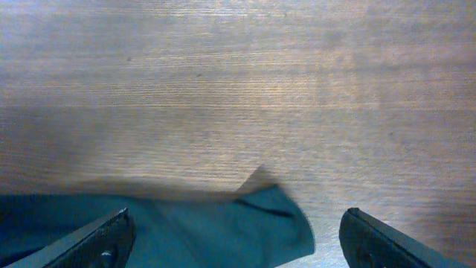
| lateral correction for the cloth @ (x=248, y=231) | Right. |
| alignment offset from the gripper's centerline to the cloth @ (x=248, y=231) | 0.4 inches to the right, 3.7 inches down. |
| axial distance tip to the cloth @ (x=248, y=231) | 3.3 inches. |
